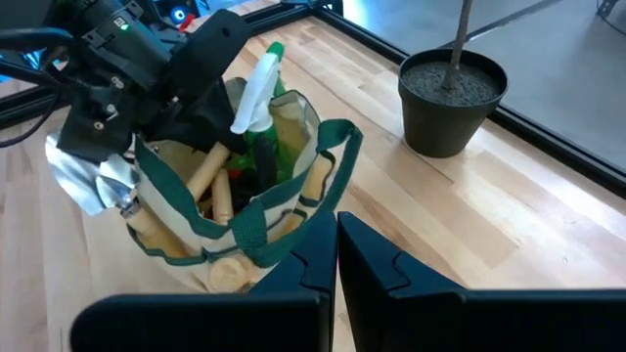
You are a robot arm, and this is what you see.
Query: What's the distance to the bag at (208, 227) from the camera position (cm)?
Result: About 23 centimeters.
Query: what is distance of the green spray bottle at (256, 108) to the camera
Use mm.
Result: About 276 millimeters.
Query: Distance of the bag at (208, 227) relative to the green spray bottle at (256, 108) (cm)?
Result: About 11 centimeters.
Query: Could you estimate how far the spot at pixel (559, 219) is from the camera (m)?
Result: About 0.34 meters.
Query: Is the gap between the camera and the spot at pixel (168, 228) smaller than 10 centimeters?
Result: No.
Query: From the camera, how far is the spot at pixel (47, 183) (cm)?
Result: About 45 centimeters.
